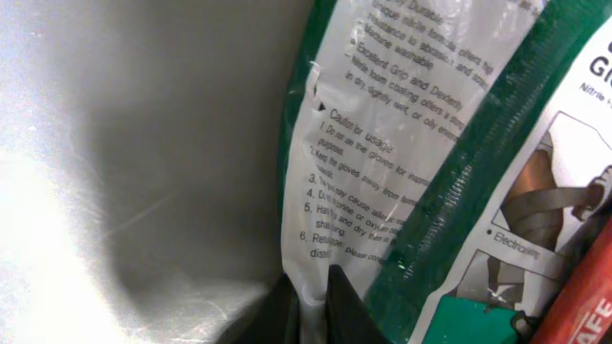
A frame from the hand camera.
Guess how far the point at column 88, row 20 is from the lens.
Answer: 3.0 inches
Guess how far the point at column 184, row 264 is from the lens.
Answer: 3.7 inches
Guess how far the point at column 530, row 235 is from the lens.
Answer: 4.4 inches
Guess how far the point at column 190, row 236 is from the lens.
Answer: 3.7 inches
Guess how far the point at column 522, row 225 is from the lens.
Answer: 4.4 inches
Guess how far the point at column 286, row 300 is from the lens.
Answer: 2.8 inches
